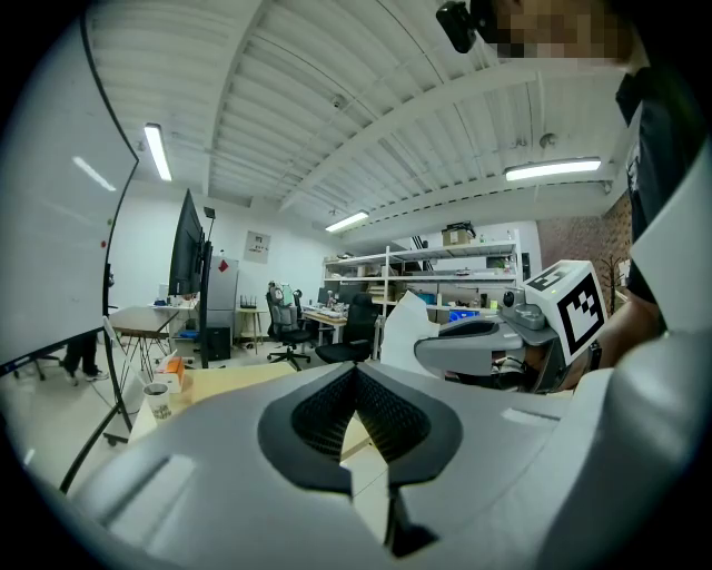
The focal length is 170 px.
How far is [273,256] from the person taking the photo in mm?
3333

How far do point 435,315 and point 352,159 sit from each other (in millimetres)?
3615

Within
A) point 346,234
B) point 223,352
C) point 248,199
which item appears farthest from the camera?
point 346,234

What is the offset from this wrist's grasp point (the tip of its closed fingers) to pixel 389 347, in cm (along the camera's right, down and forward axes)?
(2.8, 1.6, 5.3)

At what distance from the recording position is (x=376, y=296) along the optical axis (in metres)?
3.15

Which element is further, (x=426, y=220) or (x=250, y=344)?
(x=426, y=220)

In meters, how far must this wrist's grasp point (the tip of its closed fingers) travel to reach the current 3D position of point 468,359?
0.10

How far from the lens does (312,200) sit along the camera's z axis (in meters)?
3.25

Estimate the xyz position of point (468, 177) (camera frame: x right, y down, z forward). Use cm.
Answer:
(173.7, -156.7, 203.9)

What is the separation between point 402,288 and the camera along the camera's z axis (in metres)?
3.14

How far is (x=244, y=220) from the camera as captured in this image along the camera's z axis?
2918mm

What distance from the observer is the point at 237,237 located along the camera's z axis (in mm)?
2832

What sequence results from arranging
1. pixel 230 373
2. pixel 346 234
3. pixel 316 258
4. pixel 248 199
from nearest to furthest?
pixel 230 373 → pixel 248 199 → pixel 316 258 → pixel 346 234

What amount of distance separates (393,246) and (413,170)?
232.4cm

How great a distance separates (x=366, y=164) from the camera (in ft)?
7.06

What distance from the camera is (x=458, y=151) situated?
1.62 m

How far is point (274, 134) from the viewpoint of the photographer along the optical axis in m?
1.57

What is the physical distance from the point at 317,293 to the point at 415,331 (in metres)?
4.14

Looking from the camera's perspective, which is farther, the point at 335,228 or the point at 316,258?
the point at 316,258

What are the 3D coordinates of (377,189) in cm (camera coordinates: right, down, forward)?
(40.7, -161.5, 277.7)

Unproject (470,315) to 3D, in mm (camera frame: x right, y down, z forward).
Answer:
(1381, 426, 1767)

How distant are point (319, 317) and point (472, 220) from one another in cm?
310.4

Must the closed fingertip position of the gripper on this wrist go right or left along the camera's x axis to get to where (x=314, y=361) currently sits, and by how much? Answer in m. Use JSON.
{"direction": "left", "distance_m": 0.660}

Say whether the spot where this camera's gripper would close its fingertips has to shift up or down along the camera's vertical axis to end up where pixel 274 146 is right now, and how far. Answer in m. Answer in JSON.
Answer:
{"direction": "up", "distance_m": 1.854}

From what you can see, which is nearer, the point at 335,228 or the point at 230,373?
the point at 230,373

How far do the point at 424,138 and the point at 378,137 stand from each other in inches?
22.74

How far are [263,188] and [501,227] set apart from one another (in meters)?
5.86
